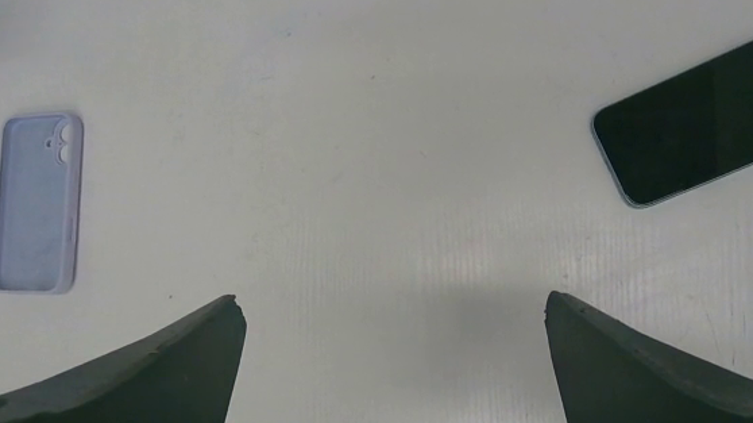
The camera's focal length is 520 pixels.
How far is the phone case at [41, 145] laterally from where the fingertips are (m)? 0.309 meters left
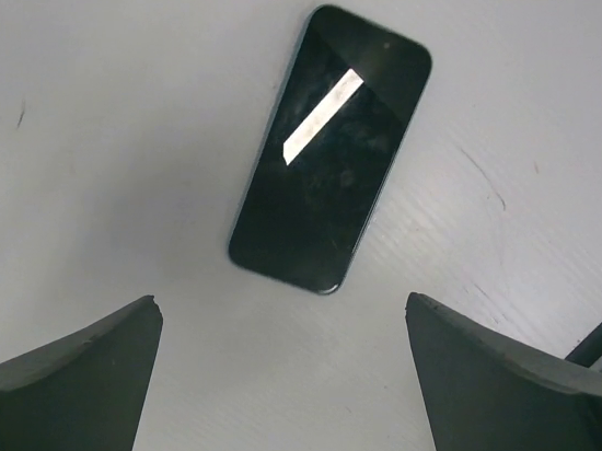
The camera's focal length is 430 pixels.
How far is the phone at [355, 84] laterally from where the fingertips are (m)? 0.038 meters right
